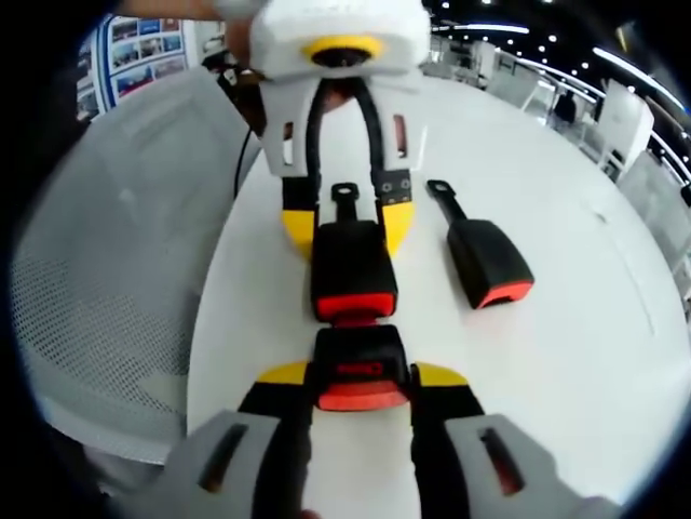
Q1. Let me know the depth of pixel column 506, row 291.
A1. 130 millimetres

Q2. the depth at pixel column 189, row 240?
A2. 182 millimetres

Q3. Camera-to-pixel column 417, row 378 range?
A3. 92 millimetres

Q4. Depth to pixel column 539, row 345, please.
A4. 125 millimetres

